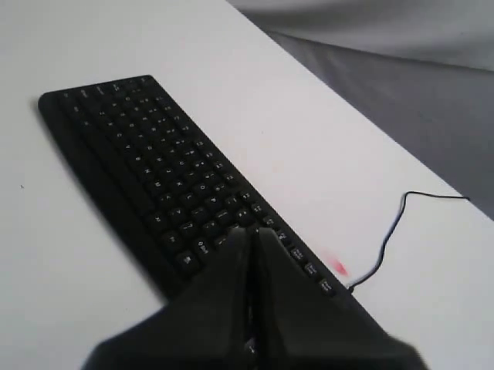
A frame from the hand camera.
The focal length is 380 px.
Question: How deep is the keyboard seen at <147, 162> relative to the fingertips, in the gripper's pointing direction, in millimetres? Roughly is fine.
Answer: 271 millimeters

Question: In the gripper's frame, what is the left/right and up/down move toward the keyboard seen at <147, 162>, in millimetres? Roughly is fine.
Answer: 100 millimeters to the left, 56 millimeters down

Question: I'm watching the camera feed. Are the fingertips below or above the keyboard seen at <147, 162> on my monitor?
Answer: below

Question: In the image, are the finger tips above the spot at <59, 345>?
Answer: yes

